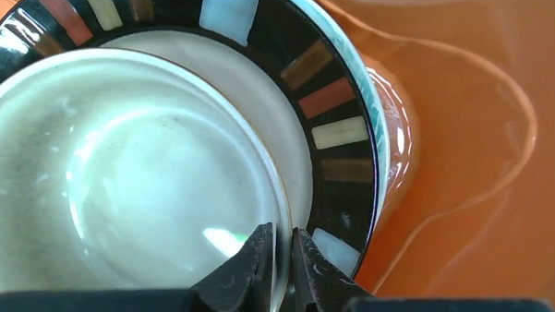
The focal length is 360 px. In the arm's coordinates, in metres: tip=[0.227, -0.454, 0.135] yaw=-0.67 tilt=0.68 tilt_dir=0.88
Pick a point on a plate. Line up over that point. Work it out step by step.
Plate: at (91, 6)
Going straight down, the gripper lands at: (284, 236)
Offset right in the image ~ -0.095 m
Offset up in the image ~ 0.101 m
Image right, in the arm's axes = (cos(yaw), sin(yaw)) = (cos(-0.67), sin(-0.67)) = (0.784, -0.621)
Image up, in the arm's axes = (-sin(yaw), cos(yaw)) = (0.621, 0.784)
Move = offset right * image right + offset up * image up = -0.095 * (0.784, -0.621) + 0.101 * (0.621, 0.784) = (-0.012, 0.138) m
Goal = tip + move = (0.227, -0.454) + (-0.012, 0.138) = (0.215, -0.316) m
Distance to move = sqrt((-0.012)**2 + 0.138**2) = 0.139 m
Lined up before the move (within 0.02 m)? 0.139 >= 0.02, so no
